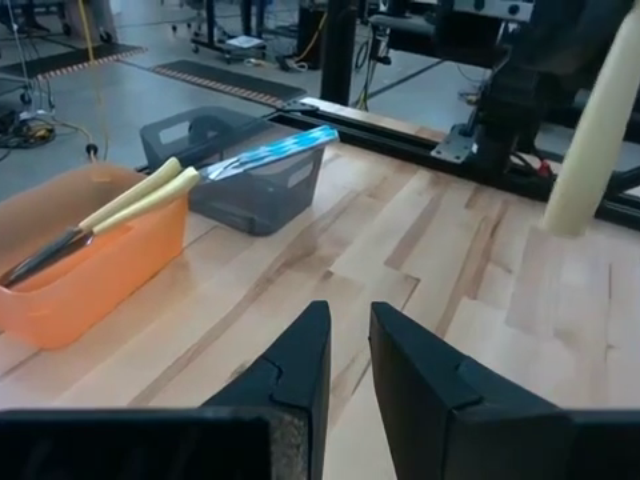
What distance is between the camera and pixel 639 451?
0.036 metres

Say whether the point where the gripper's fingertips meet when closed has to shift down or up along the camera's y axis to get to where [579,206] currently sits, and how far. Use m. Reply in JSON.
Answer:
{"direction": "up", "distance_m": 0.034}

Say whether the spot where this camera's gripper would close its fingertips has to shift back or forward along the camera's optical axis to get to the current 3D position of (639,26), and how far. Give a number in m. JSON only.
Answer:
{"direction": "forward", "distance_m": 0.066}

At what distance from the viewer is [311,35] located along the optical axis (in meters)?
4.751

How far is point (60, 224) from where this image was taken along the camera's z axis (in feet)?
1.416

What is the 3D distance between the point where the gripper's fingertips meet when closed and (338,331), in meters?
0.276

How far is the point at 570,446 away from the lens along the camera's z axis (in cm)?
3.7

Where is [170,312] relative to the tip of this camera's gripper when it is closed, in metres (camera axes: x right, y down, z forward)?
(-0.140, 0.044, 0.266)

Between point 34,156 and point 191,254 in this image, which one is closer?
point 191,254

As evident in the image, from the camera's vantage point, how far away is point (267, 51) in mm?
4973

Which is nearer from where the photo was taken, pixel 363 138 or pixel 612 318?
pixel 612 318

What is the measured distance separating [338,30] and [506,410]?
2.110 m

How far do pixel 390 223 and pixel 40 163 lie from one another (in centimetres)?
256.9

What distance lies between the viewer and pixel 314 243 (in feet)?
1.599

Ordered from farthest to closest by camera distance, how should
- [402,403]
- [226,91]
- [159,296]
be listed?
1. [226,91]
2. [159,296]
3. [402,403]

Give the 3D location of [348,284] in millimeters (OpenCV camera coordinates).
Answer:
(28, 45, 433)

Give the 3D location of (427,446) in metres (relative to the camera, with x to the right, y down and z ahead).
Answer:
(0.017, 0.033, 0.068)

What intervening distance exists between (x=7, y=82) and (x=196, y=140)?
12.061 feet

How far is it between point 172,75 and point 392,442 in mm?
4540

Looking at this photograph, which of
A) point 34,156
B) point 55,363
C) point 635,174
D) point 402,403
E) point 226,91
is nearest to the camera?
point 402,403

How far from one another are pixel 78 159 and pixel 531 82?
2618 mm

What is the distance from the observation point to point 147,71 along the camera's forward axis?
413.3 centimetres

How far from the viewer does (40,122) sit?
9.392 feet

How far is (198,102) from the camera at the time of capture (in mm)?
3518

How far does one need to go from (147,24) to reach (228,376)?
613.1cm

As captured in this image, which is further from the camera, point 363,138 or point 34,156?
point 34,156

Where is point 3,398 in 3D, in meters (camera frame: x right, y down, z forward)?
(-0.221, 0.110, 0.292)
